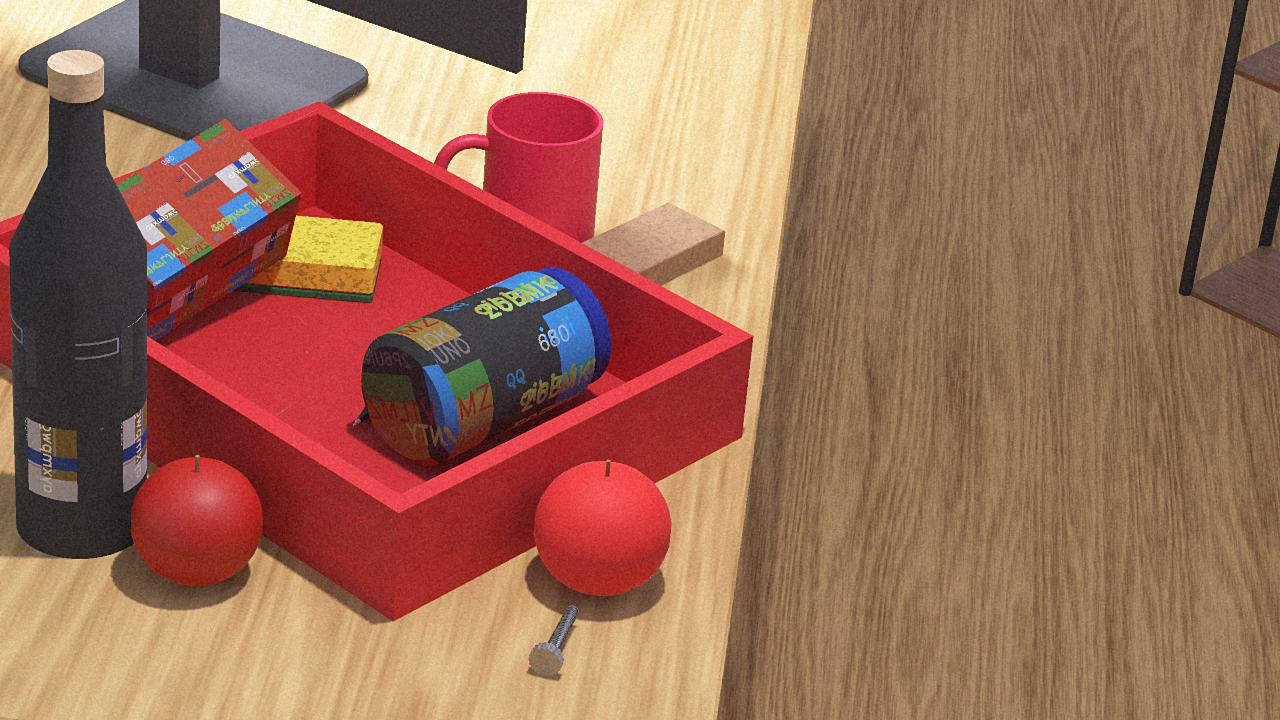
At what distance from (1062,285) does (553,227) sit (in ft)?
5.35

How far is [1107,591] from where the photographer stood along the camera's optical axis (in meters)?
3.21

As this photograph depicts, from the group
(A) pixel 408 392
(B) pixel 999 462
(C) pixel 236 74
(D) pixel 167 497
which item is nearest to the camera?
(D) pixel 167 497

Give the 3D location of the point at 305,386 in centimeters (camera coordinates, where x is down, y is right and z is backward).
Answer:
(1.7, -21.1, -204.2)

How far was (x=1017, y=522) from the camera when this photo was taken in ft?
10.83

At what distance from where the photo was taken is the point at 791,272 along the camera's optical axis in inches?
145.75

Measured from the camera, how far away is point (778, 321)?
3.61 m

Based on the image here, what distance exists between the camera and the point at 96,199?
1.77 meters

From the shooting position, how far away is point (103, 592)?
72.59 inches

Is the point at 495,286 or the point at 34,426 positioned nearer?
the point at 34,426

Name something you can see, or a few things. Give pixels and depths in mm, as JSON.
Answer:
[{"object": "monitor", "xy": [254, 65], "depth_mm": 2401}, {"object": "sponge", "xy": [325, 262], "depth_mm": 2120}]

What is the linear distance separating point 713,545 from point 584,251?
0.24m

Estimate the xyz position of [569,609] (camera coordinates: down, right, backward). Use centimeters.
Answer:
(14.2, -4.0, -184.4)

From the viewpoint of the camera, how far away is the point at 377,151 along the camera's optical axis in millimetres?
2173

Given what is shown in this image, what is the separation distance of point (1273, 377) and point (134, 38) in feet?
5.28

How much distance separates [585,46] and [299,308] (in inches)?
18.28

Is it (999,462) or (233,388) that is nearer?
(233,388)

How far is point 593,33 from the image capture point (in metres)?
2.52
